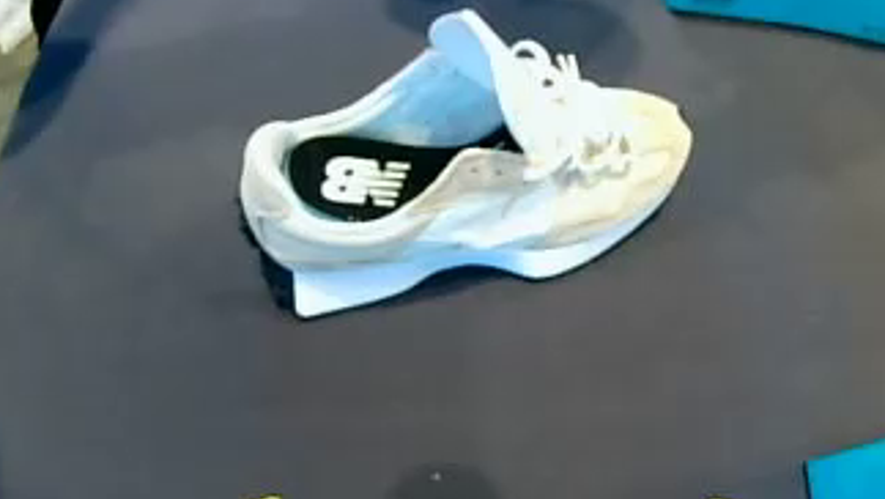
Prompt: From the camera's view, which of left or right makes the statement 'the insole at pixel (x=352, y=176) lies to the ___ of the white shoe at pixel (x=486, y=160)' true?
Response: left

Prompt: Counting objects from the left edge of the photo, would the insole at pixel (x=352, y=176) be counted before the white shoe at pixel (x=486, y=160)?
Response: yes

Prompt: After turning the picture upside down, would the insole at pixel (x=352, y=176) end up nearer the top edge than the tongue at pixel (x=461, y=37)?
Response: yes

